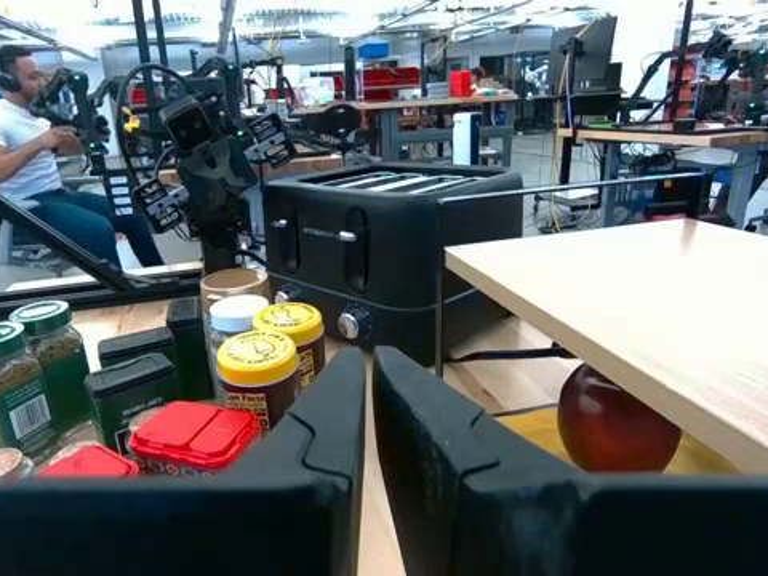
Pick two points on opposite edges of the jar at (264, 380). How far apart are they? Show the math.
Physical size ≈ 4.5 cm
Opposite edges: (223, 386), (297, 377)
Size in pixels = sqrt((297 - 223)^2 + (386 - 377)^2) = 75 px
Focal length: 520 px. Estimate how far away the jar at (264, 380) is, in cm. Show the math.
Depth = focal length * physical size / size in pixels = 520 * 4.5 / 75 = 31.2 cm
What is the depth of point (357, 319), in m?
0.504
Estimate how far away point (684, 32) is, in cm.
315.4
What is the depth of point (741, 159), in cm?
271.6
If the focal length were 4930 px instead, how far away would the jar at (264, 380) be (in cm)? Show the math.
Depth = focal length * physical size / size in pixels = 4930 * 4.5 / 75 = 295.8 cm
